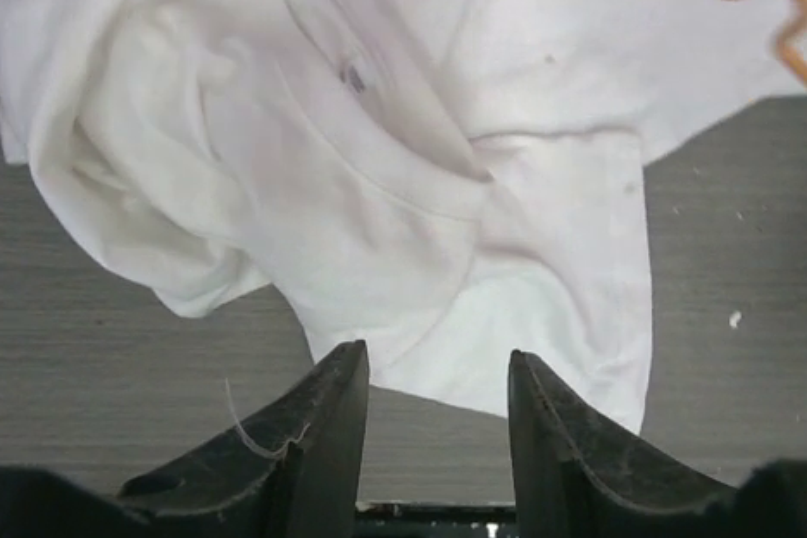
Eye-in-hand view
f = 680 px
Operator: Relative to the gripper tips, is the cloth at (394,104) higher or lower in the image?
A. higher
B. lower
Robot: A. higher
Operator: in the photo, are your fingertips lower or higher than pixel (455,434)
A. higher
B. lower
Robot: A. higher
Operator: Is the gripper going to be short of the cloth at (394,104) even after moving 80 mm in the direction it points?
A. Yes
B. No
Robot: A. Yes
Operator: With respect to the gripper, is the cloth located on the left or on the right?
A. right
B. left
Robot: B. left
